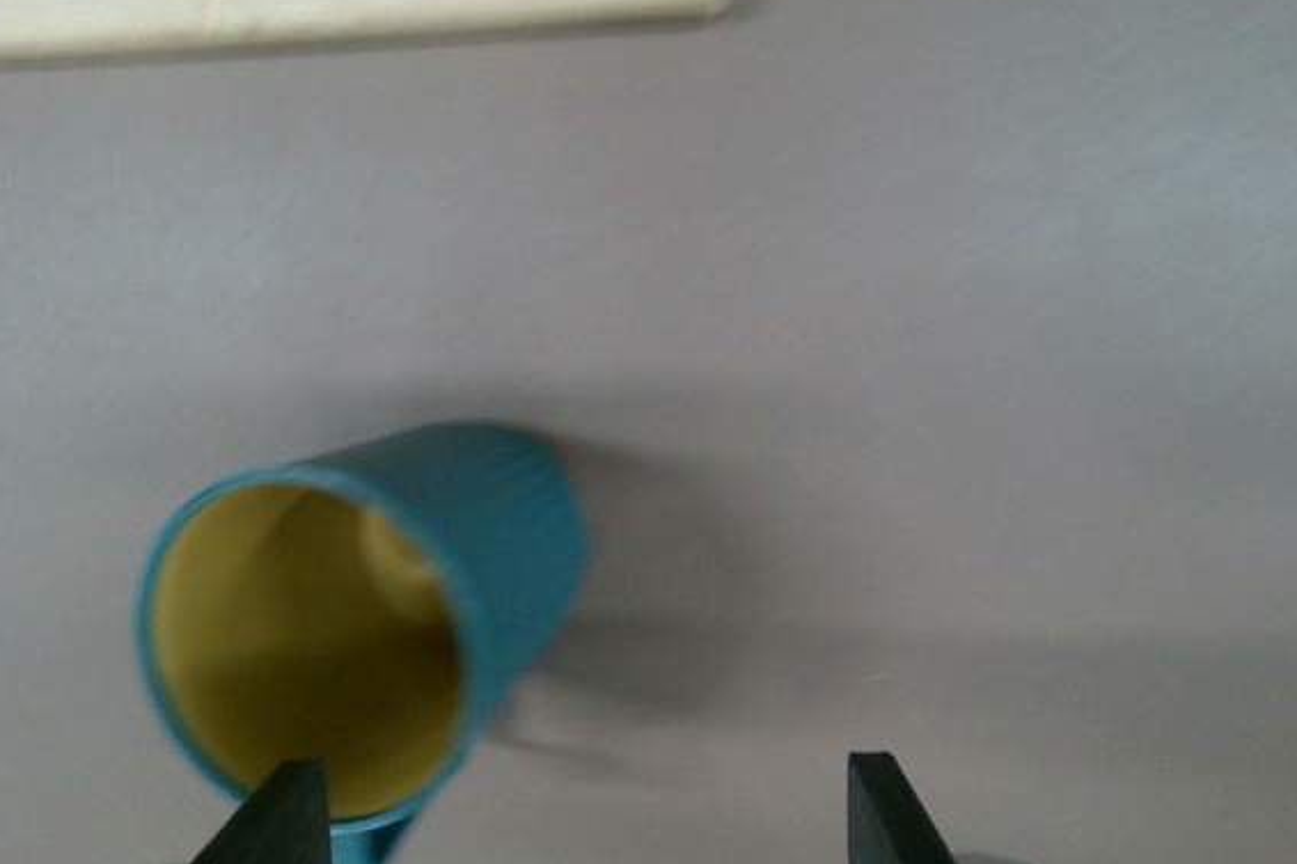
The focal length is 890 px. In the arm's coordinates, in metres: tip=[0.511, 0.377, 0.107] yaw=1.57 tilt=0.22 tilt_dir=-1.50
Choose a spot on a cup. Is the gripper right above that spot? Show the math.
Cup: at (344, 606)
Going straight down, the gripper lands at: (685, 600)
Error right in the image ≈ -0.099 m
Error up in the image ≈ 0.000 m
Image right, in the arm's axes = (cos(yaw), sin(yaw)) = (cos(1.57), sin(1.57)) = (0.001, 1.000)
Image up, in the arm's axes = (-sin(yaw), cos(yaw)) = (-1.000, 0.001)
Move = error right · image right + error up · image up = -0.099 · (0.001, 1.000) + 0.000 · (-1.000, 0.001) = (0.000, -0.099) m
New position = tip + move = (0.511, 0.377) + (0.000, -0.099) = (0.511, 0.278) m
Distance to move = √(0.000² + (-0.099)²) = 0.099 m
Lined up (within 0.02 m)? 0.099 ≥ 0.02, so no
